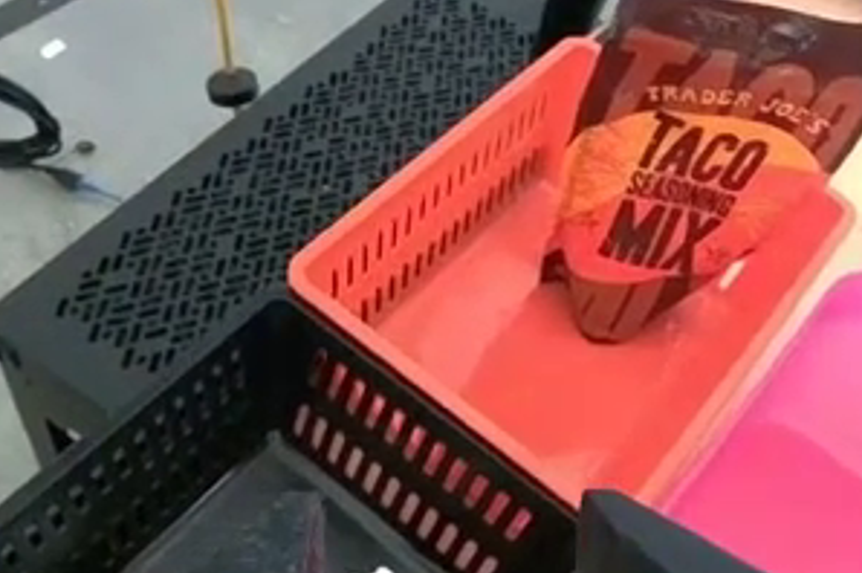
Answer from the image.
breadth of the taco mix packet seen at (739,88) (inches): 2.8
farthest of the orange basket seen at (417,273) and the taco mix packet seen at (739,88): orange basket
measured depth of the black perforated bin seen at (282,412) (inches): 10.9
